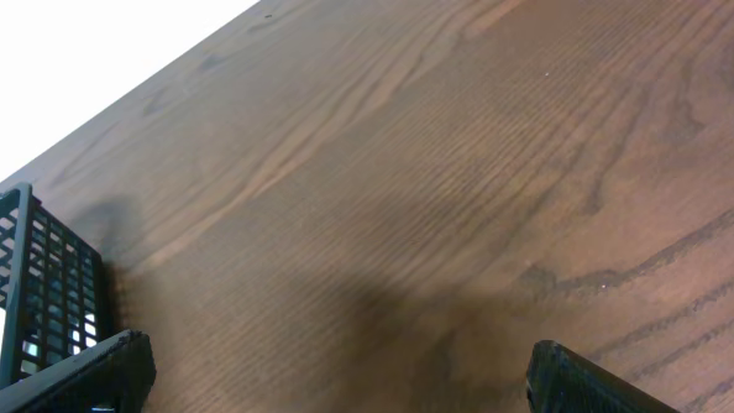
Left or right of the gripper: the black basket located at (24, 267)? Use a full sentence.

Aligning the TCP with the black basket requires a shift to the left.

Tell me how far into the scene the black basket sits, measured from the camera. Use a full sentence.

Judging by eye, the black basket is 240mm from the camera.

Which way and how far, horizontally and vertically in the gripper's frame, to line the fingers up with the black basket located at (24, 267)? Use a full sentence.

To line the gripper up with the black basket located at (24, 267) in its own frame, it should move 191mm to the left and 54mm down.

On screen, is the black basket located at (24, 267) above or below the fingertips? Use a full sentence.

In the picture, the black basket located at (24, 267) is above the fingertips.

